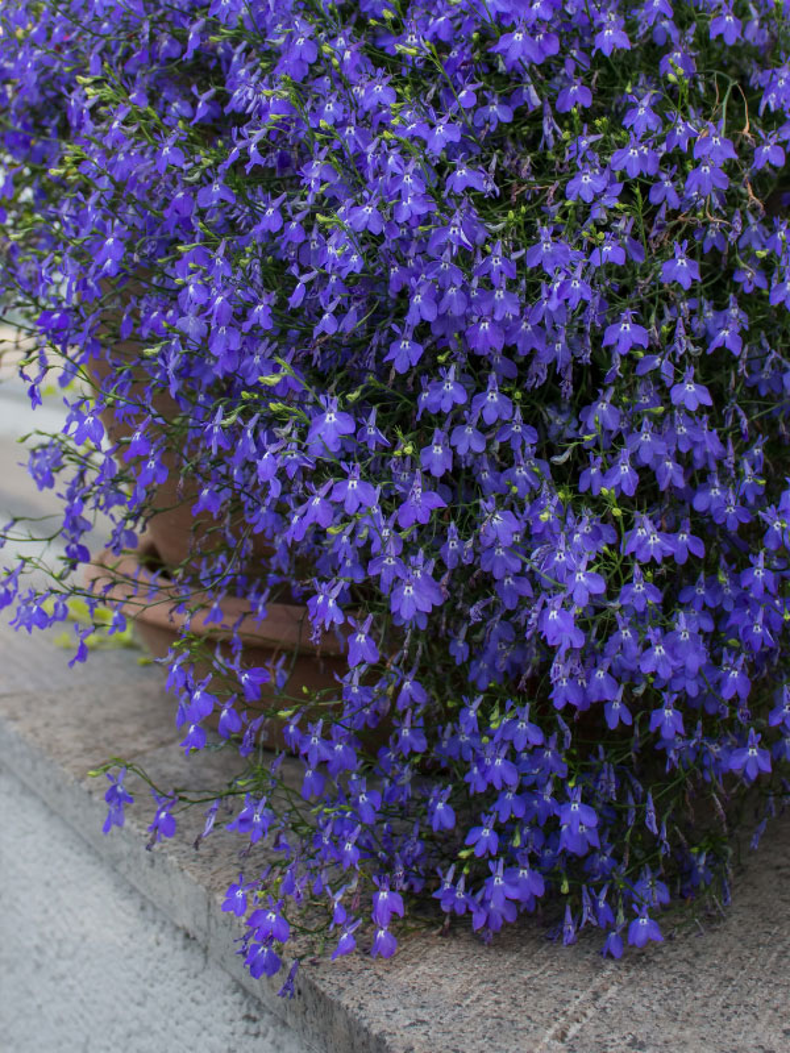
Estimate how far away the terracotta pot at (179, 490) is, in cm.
93.0
